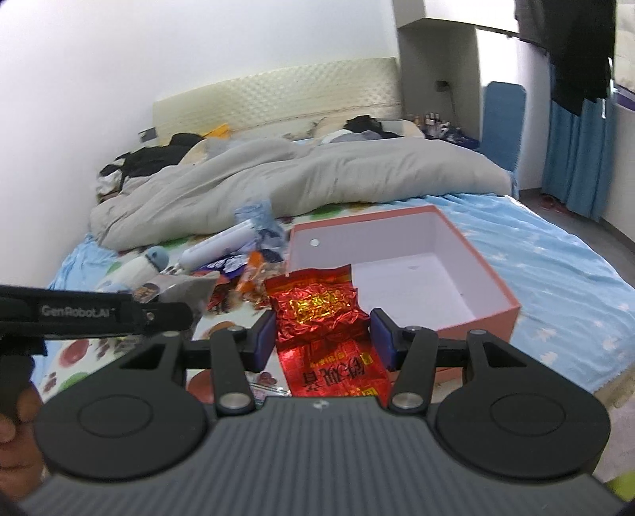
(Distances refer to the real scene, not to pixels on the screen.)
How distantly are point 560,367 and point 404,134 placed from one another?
1.530m

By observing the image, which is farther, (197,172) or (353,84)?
(353,84)

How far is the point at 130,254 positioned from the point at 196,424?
3.382 feet

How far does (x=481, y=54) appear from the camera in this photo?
138.7cm

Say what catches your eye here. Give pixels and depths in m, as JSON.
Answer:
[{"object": "crinkled red foil packet", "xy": [317, 314], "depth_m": 0.148}, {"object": "box", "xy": [492, 302], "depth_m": 0.388}]

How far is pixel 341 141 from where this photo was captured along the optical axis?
1326 mm

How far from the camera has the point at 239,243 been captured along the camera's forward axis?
2.374ft

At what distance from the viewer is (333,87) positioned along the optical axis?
1852mm

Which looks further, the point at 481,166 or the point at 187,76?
the point at 187,76

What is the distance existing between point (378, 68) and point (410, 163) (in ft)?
4.432

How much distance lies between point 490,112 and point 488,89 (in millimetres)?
161

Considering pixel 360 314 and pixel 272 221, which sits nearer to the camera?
pixel 360 314

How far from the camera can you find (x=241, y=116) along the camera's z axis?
188.1cm

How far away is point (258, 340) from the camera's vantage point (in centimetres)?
10.0

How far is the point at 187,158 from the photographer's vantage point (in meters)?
1.287

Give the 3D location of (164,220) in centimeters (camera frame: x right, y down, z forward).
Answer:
(-50.4, -8.0, 83.9)

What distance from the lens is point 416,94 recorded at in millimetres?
1922

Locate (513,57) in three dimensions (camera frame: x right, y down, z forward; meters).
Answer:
(1.299, -1.283, 1.389)
